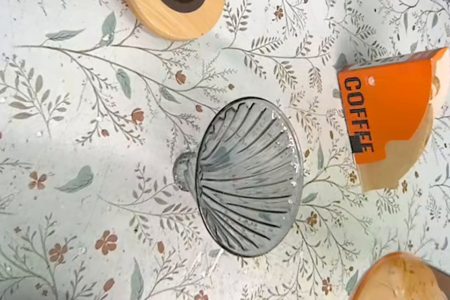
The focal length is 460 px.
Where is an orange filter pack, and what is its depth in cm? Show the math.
Pixel: (392, 92)
Edge pixels: (391, 59), (412, 166)
Size in pixels = sqrt((412 - 391)^2 + (166 - 59)^2) = 109 px
True size ≈ 11.7 cm
Depth = focal length * true size / size in pixels = 460 * 11.7 / 109 = 49.4 cm
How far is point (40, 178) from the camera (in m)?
0.313
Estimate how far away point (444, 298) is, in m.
0.287
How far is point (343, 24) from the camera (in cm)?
57.3
